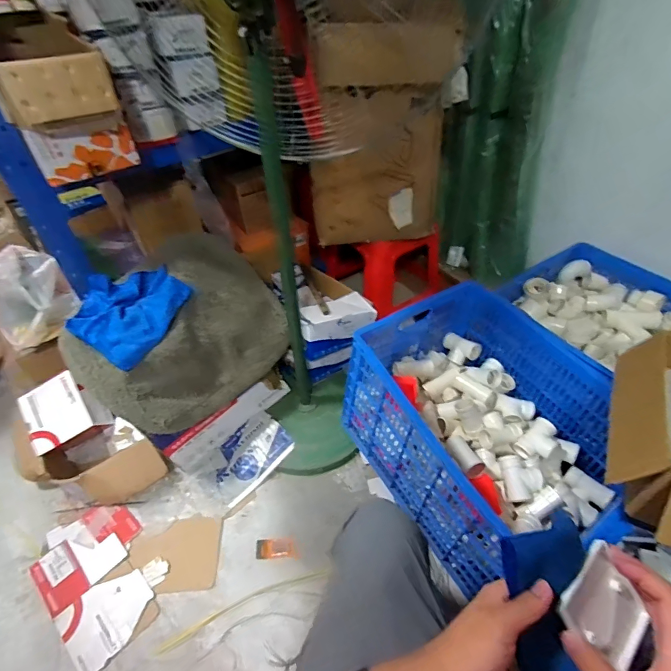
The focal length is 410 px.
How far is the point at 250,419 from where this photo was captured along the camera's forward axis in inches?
52.28

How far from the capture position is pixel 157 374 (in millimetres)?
1030

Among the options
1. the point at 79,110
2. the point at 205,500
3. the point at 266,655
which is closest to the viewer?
the point at 79,110

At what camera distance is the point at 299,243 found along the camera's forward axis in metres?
1.530

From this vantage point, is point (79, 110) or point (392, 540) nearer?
point (392, 540)

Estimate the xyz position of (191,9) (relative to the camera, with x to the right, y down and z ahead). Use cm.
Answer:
(-33.1, -75.1, 97.0)

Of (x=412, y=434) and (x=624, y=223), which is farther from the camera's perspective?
(x=624, y=223)

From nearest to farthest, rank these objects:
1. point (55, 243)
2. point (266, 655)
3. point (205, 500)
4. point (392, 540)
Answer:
point (392, 540) → point (266, 655) → point (55, 243) → point (205, 500)

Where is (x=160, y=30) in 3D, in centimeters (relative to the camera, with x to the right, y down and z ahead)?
(-39.4, -68.7, 94.5)

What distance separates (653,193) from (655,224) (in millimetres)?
96

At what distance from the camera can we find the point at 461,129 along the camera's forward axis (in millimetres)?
1335

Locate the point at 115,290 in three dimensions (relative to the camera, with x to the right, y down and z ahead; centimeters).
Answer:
(-57.6, -11.7, 107.7)

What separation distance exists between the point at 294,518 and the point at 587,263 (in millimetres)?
1213

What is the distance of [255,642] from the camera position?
944mm

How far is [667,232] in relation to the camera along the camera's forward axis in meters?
1.147

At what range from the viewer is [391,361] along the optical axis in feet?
3.897

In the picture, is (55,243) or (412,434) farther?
(55,243)

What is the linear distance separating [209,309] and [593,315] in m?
1.120

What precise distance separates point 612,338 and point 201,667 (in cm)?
134.0

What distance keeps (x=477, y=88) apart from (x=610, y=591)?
131.8 cm

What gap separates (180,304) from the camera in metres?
1.070

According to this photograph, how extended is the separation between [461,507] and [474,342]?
1.886 ft

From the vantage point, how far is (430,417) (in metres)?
1.136
